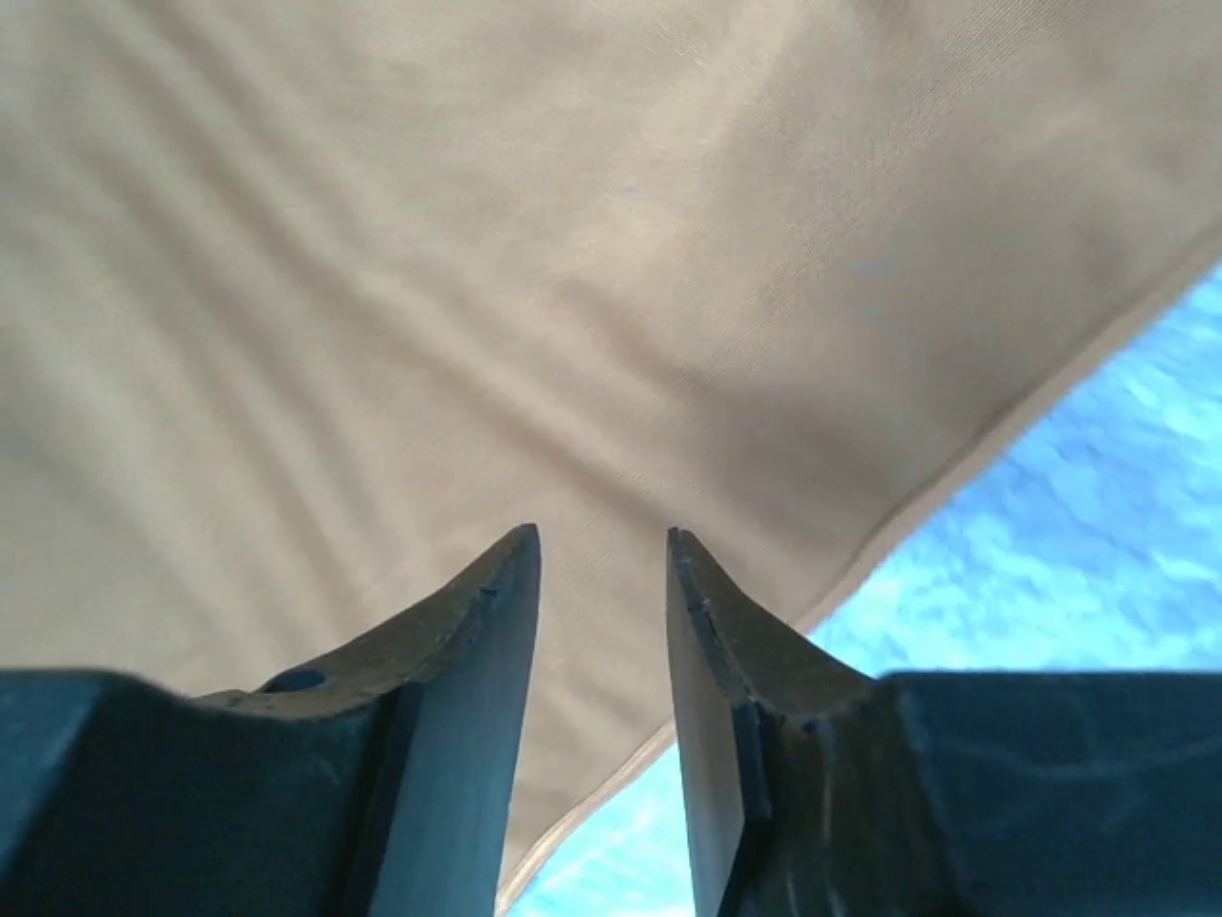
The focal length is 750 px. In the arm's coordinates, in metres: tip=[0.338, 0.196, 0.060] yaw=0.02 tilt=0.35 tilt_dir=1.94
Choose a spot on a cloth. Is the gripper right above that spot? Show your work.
Cloth: at (379, 281)
Spot straight below the gripper: (632, 417)
Gap right in the picture ≈ -0.062 m
Gap up in the picture ≈ 0.034 m
Picture right, in the arm's axes = (cos(yaw), sin(yaw)) = (cos(0.02), sin(0.02)) = (1.000, 0.020)
Picture up, in the arm's axes = (-sin(yaw), cos(yaw)) = (-0.020, 1.000)
Move = gap right · picture right + gap up · picture up = -0.062 · (1.000, 0.020) + 0.034 · (-0.020, 1.000) = (-0.063, 0.033) m
Goal = tip + move = (0.338, 0.196) + (-0.063, 0.033) = (0.275, 0.229) m
Distance to move = √((-0.063)² + 0.033²) = 0.071 m
Lined up (within 0.02 m)? 0.071 ≥ 0.02, so no
